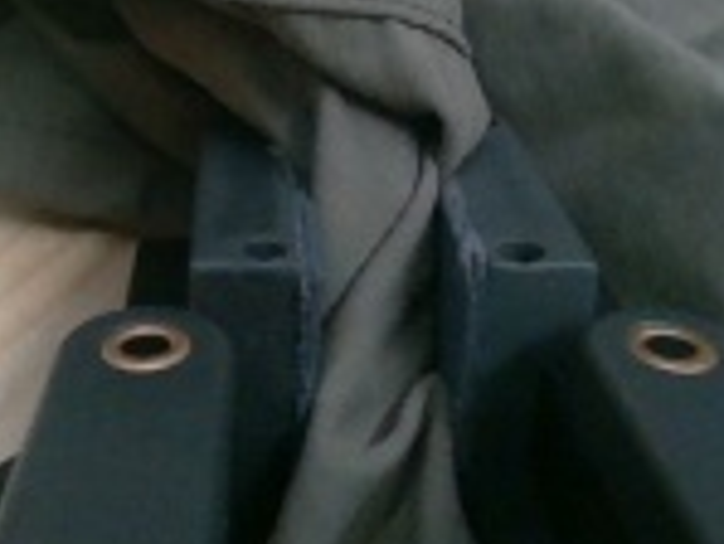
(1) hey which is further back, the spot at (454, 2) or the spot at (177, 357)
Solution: The spot at (454, 2)
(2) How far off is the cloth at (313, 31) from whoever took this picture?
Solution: Approx. 8.7 cm
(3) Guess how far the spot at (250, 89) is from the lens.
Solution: Approx. 9.4 cm
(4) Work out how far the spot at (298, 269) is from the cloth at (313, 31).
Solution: Approx. 2.2 cm
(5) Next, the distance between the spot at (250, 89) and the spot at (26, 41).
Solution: Approx. 2.6 cm
